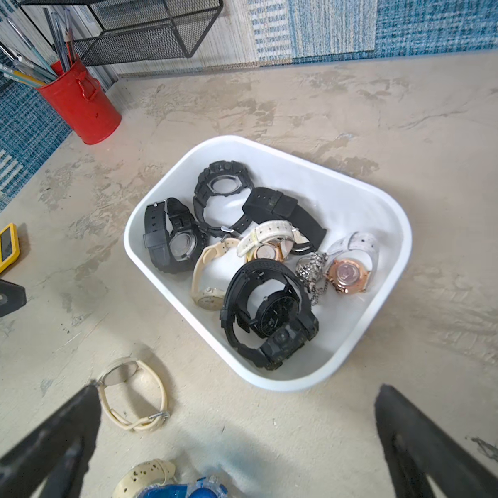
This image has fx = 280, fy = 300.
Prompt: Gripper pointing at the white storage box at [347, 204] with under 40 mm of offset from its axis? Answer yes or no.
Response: No.

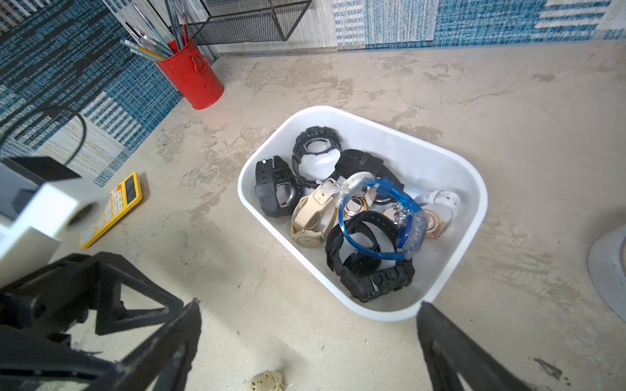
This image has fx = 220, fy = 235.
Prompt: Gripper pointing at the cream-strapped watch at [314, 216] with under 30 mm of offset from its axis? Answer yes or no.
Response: No.

